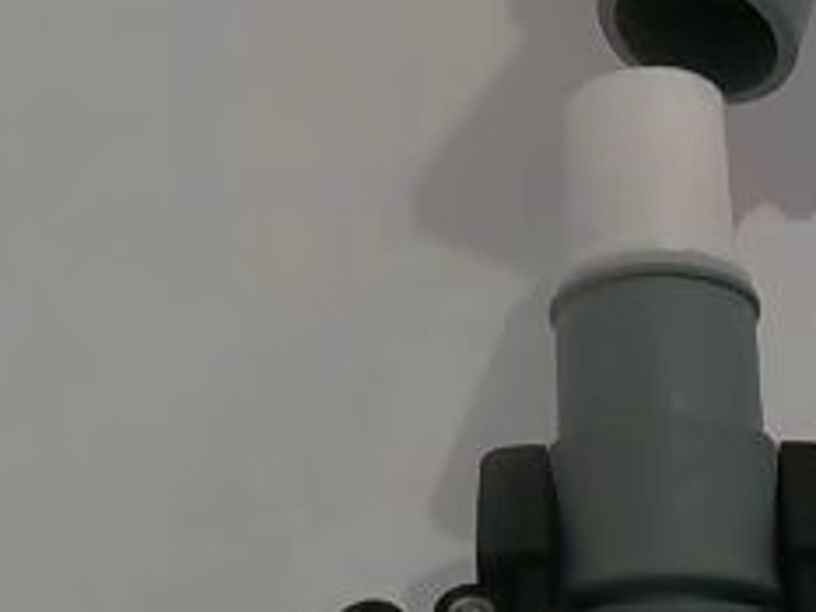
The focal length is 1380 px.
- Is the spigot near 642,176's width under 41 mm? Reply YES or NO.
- YES.
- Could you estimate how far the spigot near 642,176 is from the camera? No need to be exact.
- Around 160 mm.
